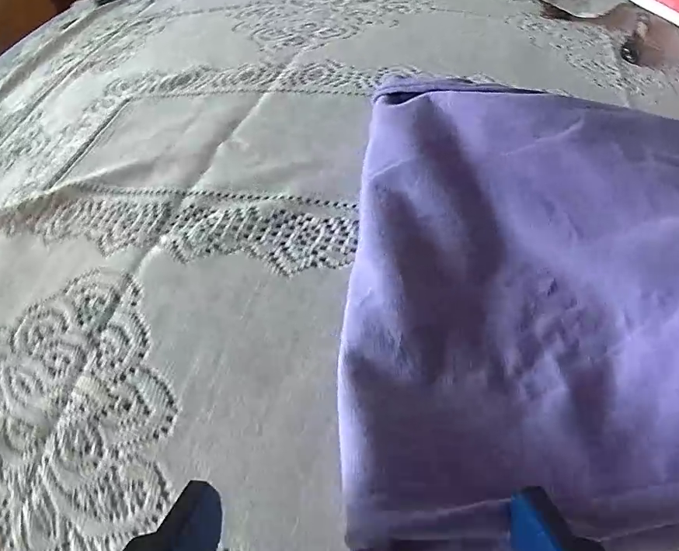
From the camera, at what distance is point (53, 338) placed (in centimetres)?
18.5

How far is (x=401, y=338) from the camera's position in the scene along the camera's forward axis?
0.478 feet

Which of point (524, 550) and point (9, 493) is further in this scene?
point (9, 493)

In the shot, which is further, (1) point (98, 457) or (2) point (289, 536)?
(1) point (98, 457)

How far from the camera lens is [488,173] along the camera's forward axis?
6.80 inches

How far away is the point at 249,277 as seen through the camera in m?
0.19

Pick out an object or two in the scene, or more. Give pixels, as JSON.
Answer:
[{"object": "cream lace tablecloth", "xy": [66, 322]}]

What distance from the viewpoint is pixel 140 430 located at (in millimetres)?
153

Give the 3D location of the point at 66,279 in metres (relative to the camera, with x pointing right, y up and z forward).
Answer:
(-0.131, 0.003, 0.205)

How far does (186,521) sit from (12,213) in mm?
258

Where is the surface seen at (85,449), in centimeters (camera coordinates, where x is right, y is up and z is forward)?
(-9.6, -6.0, 15.1)

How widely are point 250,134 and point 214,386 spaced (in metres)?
0.14

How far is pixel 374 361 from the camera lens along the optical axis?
143 millimetres

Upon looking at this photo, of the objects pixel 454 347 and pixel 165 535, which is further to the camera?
pixel 454 347

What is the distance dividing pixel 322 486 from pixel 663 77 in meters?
0.35

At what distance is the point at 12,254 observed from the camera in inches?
8.88

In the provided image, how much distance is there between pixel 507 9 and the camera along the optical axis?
1.101ft

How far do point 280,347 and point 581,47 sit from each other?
12.07 inches
